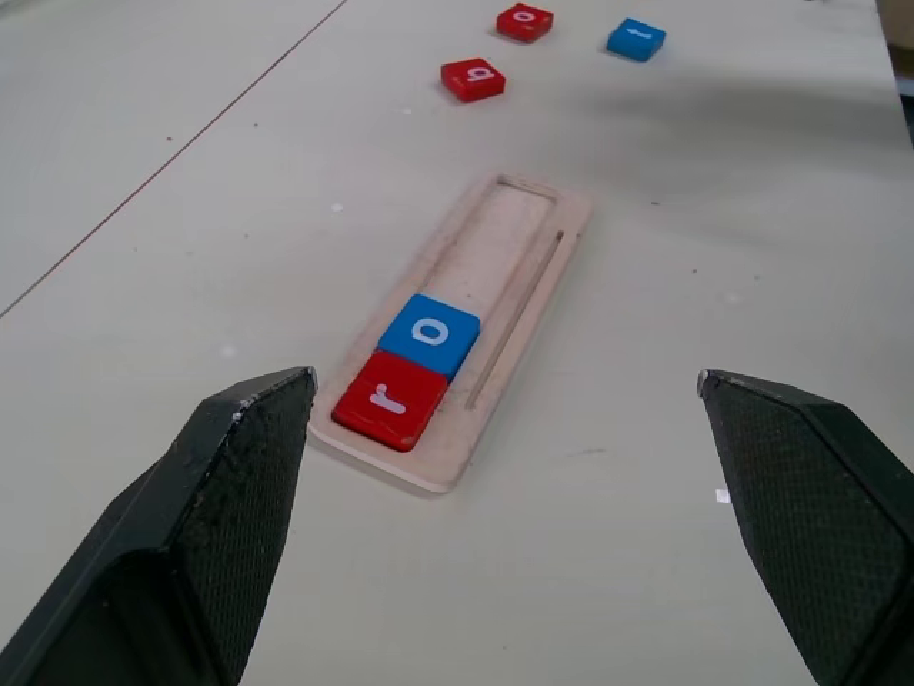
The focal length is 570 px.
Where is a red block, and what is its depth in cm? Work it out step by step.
Location: (471, 79)
Edges: (445, 85), (500, 74)
Size in the image = sqrt((500 - 445)^2 + (85 - 74)^2) = 56 px
Physical size ≈ 3.3 cm
Distance = focal length * physical size / size in the image = 570 * 3.3 / 56 = 33.6 cm
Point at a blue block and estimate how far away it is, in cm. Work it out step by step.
Location: (433, 335)
Edges: (396, 318), (467, 351)
Size in the image = sqrt((467 - 396)^2 + (351 - 318)^2) = 78 px
Physical size ≈ 3.0 cm
Distance = focal length * physical size / size in the image = 570 * 3.0 / 78 = 21.9 cm
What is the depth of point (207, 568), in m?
0.063
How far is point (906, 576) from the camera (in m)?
0.057
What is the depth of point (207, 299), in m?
0.219
